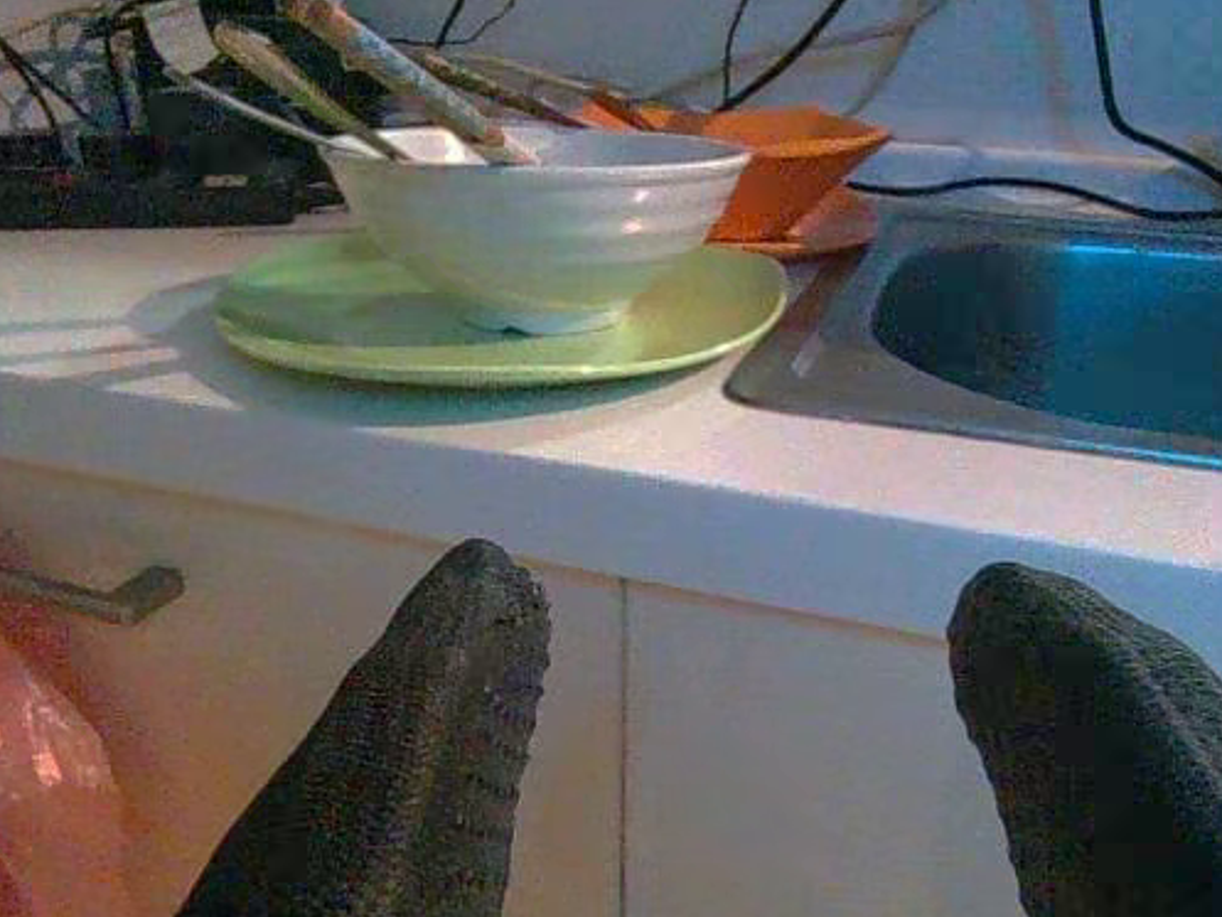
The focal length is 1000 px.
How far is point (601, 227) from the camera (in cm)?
34.1
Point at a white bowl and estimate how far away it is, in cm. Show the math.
Pixel: (544, 247)
Opposite edges: (361, 219), (704, 240)
Size in pixels = √((704 − 361)² + (240 − 219)²) = 344 px
Physical size ≈ 12.5 cm
Depth = focal length × physical size ÷ size in pixels = 1000 × 12.5 ÷ 344 = 36.3 cm
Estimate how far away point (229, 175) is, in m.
0.605
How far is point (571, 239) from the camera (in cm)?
34.3
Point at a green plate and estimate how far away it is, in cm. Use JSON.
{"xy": [357, 293], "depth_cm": 41.7}
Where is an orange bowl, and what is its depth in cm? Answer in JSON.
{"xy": [805, 148], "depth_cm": 49.7}
